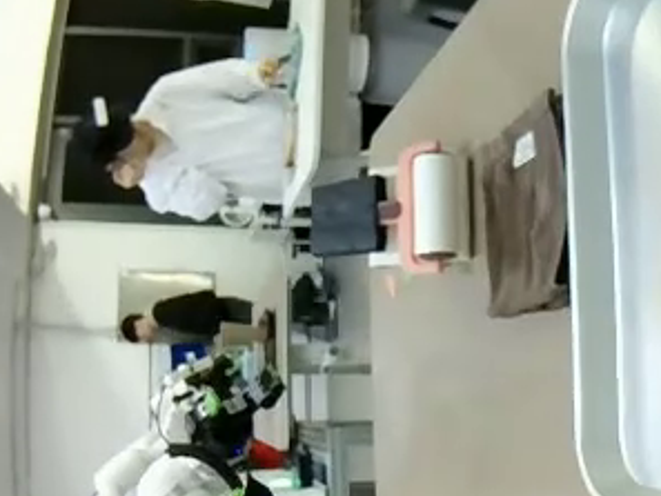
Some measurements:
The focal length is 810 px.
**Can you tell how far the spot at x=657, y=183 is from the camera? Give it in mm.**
I'd say 468 millimetres.

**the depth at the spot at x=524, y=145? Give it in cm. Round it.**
Maybe 66 centimetres.

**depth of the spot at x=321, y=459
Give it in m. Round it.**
Around 2.56 metres.

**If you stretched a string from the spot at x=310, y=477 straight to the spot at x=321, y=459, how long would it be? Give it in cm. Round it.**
22 centimetres

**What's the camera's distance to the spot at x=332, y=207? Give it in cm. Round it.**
Roughly 88 centimetres.

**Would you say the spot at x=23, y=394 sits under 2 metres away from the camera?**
Nope

